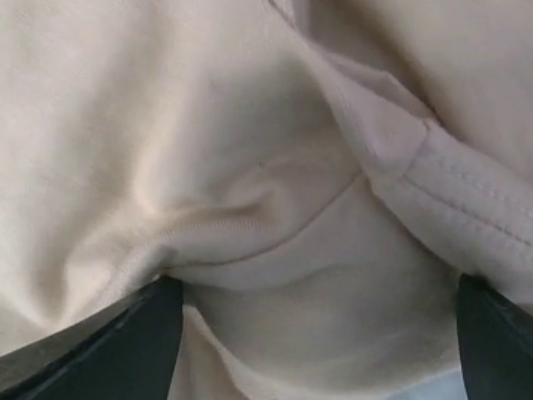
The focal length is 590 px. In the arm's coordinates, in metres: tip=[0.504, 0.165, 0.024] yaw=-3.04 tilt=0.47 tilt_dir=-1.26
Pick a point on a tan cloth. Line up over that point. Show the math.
Tan cloth: at (314, 88)
Spot straight below the gripper: (316, 289)
Error right in the image ≈ 0.001 m
Error up in the image ≈ 0.052 m
Image right, in the arm's axes = (cos(yaw), sin(yaw)) = (cos(-3.04), sin(-3.04)) = (-0.995, -0.101)
Image up, in the arm's axes = (-sin(yaw), cos(yaw)) = (0.101, -0.995)
Move = error right * image right + error up * image up = 0.001 * (-0.995, -0.101) + 0.052 * (0.101, -0.995) = (0.004, -0.052) m
Goal = tip + move = (0.504, 0.165) + (0.004, -0.052) = (0.508, 0.113) m
Length of the move = sqrt(0.004^2 + (-0.052)^2) = 0.052 m
Lined up before moving (within 0.02 m)? 0.052 >= 0.02, so no
